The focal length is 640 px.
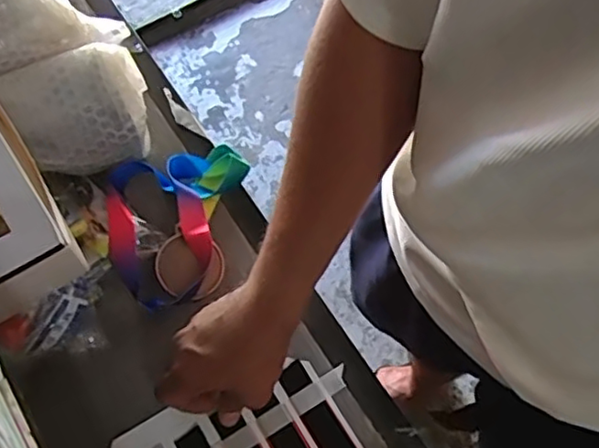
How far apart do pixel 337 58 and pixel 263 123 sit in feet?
3.836

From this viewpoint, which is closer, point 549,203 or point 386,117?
point 549,203

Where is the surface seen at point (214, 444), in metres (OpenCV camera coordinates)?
(-0.073, 0.190, 0.549)

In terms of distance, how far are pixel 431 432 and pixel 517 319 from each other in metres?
1.013

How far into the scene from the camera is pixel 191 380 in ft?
1.660

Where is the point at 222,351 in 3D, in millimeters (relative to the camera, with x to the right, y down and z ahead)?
(-59, 98, 488)

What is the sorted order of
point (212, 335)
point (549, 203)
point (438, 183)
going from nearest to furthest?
point (549, 203) → point (438, 183) → point (212, 335)

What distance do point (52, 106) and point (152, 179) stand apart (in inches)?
4.81

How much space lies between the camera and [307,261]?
1.530 feet

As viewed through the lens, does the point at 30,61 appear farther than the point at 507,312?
Yes

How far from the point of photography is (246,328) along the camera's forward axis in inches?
18.91

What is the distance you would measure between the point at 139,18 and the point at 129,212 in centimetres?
120.0

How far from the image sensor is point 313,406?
0.566 metres

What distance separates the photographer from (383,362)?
136.9cm

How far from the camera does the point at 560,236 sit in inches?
12.56

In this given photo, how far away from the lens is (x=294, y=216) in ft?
1.482

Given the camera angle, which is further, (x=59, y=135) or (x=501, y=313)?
(x=59, y=135)

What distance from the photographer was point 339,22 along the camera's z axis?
391 mm

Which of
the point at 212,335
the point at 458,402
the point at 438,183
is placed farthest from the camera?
the point at 458,402

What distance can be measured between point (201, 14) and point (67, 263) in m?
1.330

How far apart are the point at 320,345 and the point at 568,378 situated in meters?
0.247

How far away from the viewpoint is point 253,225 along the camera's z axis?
25.15 inches

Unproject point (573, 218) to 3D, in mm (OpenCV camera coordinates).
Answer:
(131, -3, 306)
